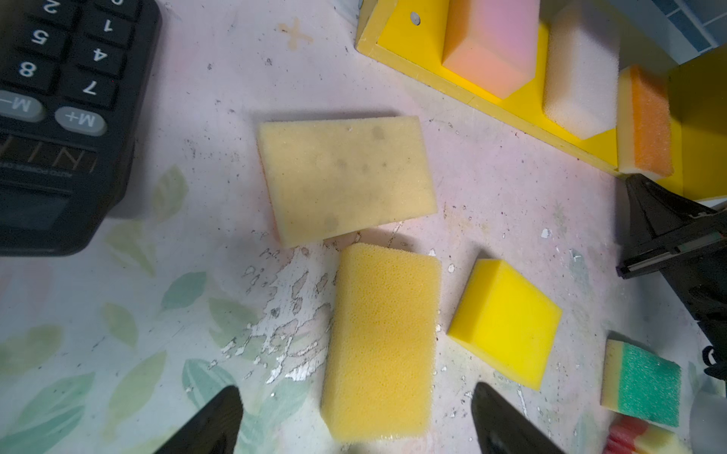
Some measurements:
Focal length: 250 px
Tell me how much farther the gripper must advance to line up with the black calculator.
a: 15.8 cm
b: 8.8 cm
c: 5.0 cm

b

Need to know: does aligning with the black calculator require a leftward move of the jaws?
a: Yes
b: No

a

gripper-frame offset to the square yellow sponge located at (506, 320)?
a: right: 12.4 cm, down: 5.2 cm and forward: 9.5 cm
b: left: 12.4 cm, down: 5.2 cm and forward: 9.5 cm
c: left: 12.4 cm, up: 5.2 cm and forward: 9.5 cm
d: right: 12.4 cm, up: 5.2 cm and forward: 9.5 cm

a

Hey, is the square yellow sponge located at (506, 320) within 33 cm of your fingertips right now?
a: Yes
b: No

a

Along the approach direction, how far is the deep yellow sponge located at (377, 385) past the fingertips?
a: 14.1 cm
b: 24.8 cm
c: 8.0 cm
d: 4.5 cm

d

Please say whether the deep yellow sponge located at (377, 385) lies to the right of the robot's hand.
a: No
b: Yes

b

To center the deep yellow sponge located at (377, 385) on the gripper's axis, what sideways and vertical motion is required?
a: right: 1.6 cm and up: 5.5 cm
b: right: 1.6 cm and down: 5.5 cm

b

